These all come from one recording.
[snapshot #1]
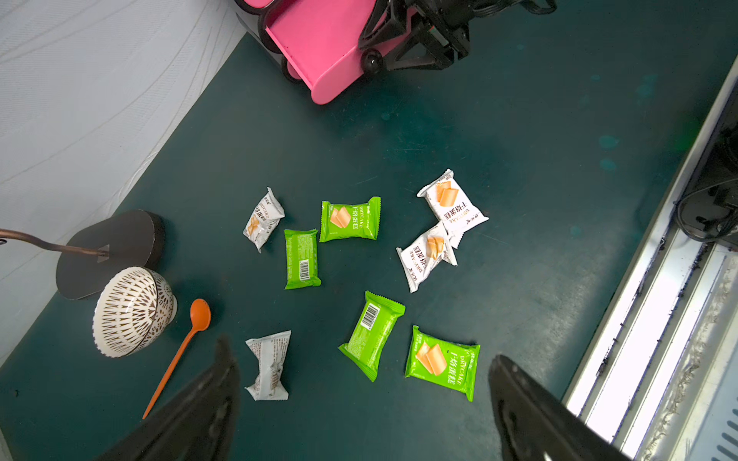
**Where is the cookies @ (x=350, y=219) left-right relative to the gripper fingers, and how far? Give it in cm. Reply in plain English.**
Looks like 1.9 cm left.

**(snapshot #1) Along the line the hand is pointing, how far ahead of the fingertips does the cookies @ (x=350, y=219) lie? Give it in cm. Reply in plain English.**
About 24.5 cm along the axis.

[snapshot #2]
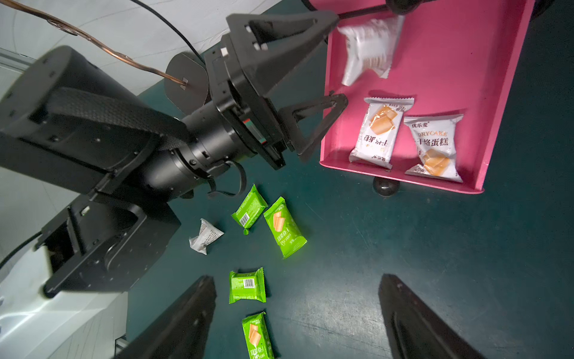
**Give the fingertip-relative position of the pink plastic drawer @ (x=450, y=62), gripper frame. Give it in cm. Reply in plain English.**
16.4 cm right, 9.3 cm up and 17.5 cm forward in the gripper frame.

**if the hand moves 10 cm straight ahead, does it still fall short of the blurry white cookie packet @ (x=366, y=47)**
yes

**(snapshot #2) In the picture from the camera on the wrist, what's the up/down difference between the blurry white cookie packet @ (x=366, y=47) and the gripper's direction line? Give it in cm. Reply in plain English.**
Around 10.5 cm up, I think.

